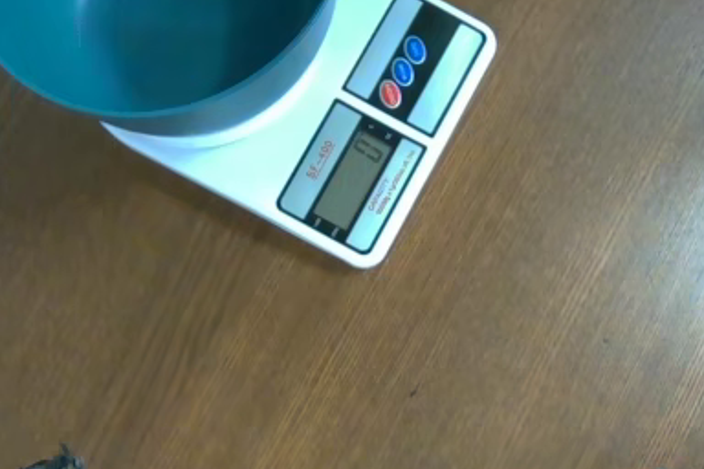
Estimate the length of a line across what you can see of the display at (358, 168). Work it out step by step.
True span ≈ 5.2 cm
Edges: (329, 220), (376, 138)
Span in pixels = sqrt((376 - 329)^2 + (220 - 138)^2) = 95 px
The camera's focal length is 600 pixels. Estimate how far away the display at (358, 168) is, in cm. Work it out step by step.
Depth = focal length * true span / span in pixels = 600 * 5.2 / 95 = 32.8 cm
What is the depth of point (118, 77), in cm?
30.6
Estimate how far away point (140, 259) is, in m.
0.333
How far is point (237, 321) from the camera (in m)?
0.324
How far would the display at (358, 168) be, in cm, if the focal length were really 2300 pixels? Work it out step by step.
Depth = focal length * true span / span in pixels = 2300 * 5.2 / 95 = 125.9 cm
